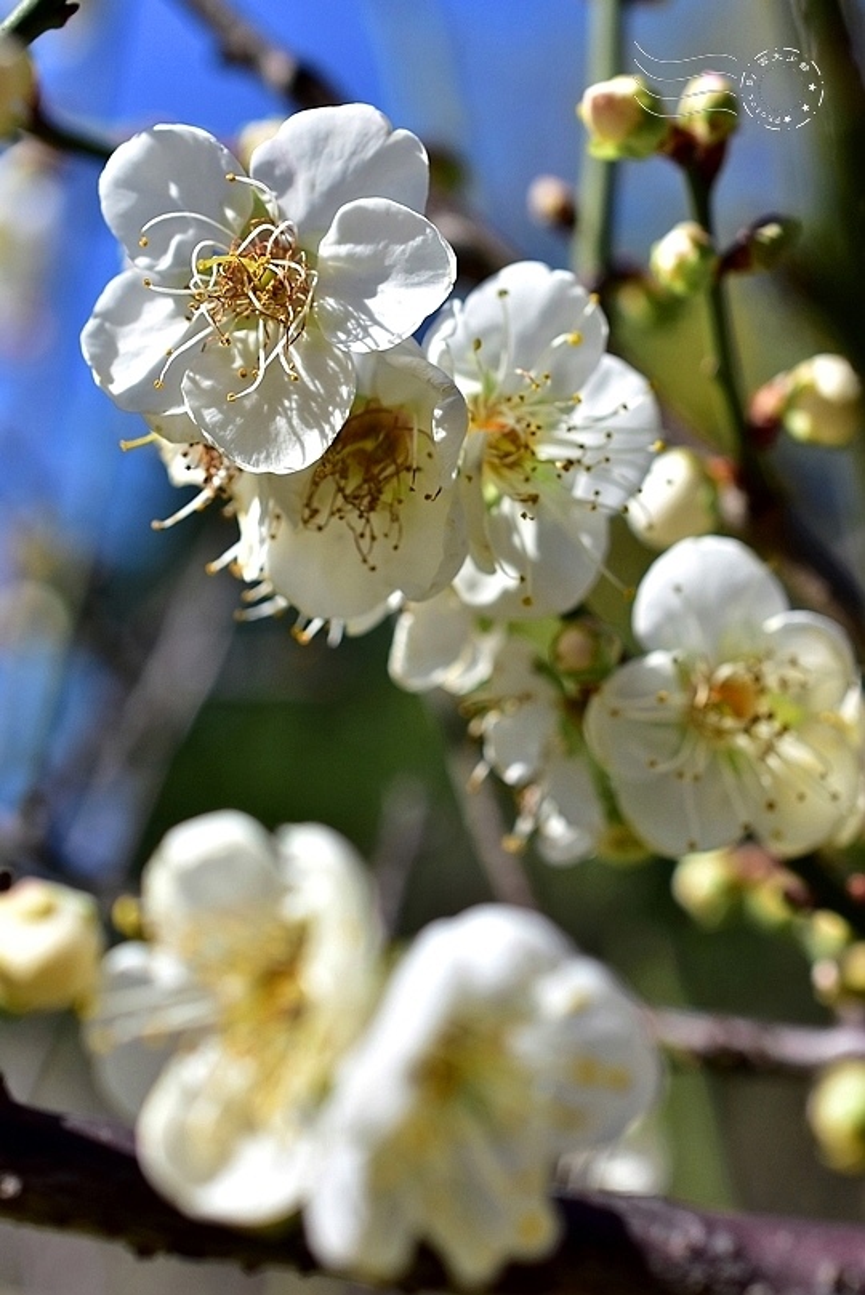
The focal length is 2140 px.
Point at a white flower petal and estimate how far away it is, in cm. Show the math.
Position in the image: (523, 330)
Edge pixels: (425, 341), (606, 324)
Size in pixels = √((606 − 425)² + (341 − 324)²) = 182 px
Actual size ≈ 1.1 cm
Depth = focal length × actual size ÷ size in pixels = 2140 × 1.1 ÷ 182 = 12.9 cm
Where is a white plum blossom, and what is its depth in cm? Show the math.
Position in the image: (236, 1009)
Edge pixels: (204, 1217), (265, 833)
Size in pixels = √((265 − 204)² + (1217 − 833)²) = 389 px
Actual size ≈ 2.8 cm
Depth = focal length × actual size ÷ size in pixels = 2140 × 2.8 ÷ 389 = 15.4 cm
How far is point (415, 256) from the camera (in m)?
0.11
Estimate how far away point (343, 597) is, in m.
0.12
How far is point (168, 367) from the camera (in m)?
0.12
